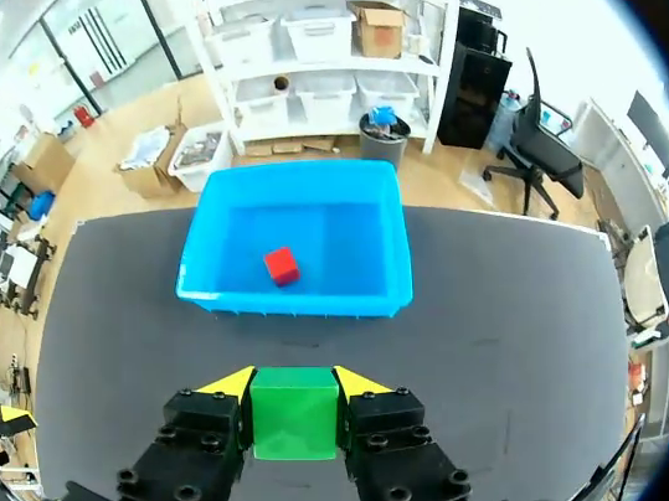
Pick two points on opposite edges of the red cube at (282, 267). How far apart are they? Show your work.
True span ≈ 3.8 cm
Opposite edges: (276, 251), (288, 283)
Span in pixels = √((288 − 276)² + (283 − 251)²) = 34 px
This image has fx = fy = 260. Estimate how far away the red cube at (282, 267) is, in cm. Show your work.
Distance = focal length × true span ÷ span in pixels = 260 × 3.8 ÷ 34 = 29.1 cm
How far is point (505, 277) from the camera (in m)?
0.267
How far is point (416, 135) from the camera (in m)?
1.195
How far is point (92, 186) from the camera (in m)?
1.647
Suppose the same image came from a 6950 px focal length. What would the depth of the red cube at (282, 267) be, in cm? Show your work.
Distance = focal length × true span ÷ span in pixels = 6950 × 3.8 ÷ 34 = 776.8 cm
